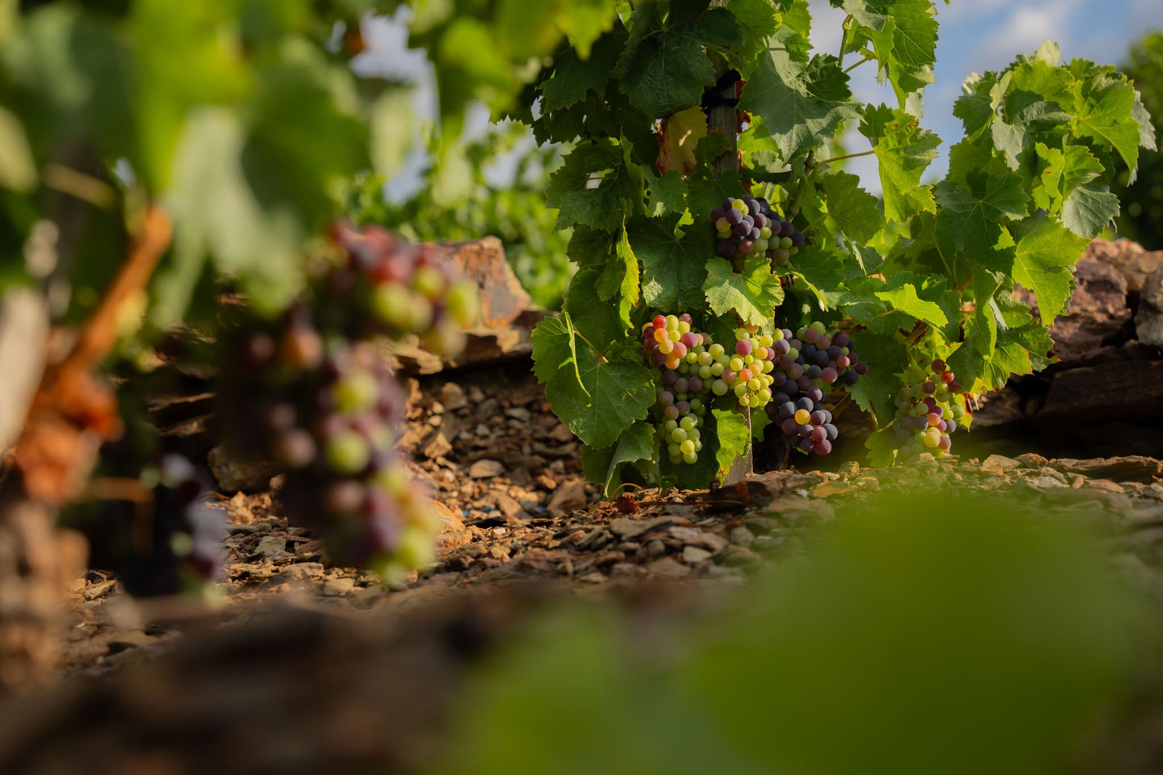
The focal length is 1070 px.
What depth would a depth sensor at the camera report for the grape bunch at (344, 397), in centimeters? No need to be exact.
46 centimeters

